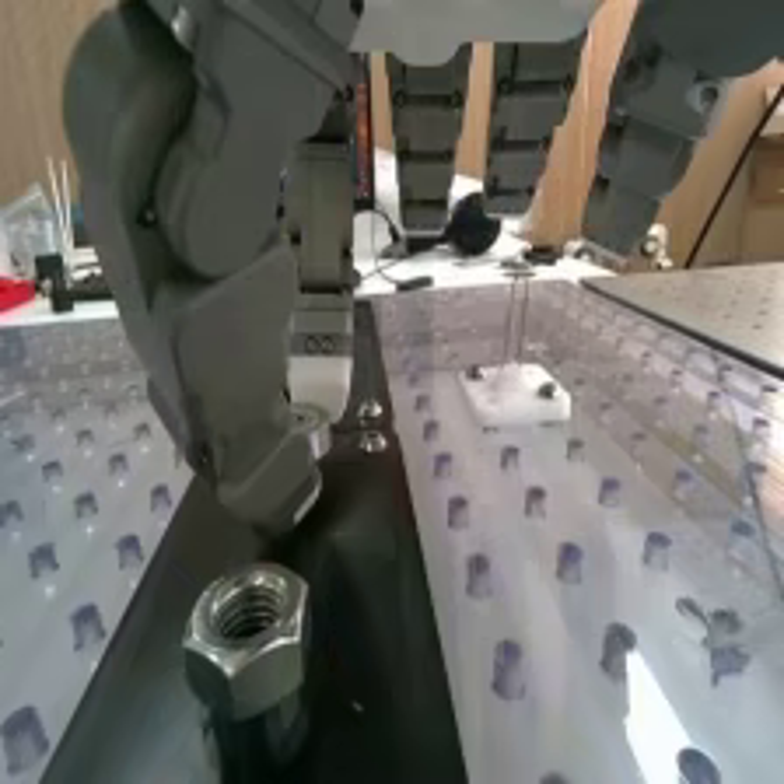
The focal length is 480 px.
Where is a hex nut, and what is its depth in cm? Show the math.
Position in the image: (257, 642)
Edges: (183, 642), (306, 642)
Span in pixels = 306 - 183 = 123 px
Real span ~ 1.9 cm
Distance from the camera = focal length * real span / span in pixels = 480 * 1.9 / 123 = 7.4 cm
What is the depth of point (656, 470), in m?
0.158
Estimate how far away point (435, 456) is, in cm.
17.2
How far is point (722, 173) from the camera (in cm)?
263.0
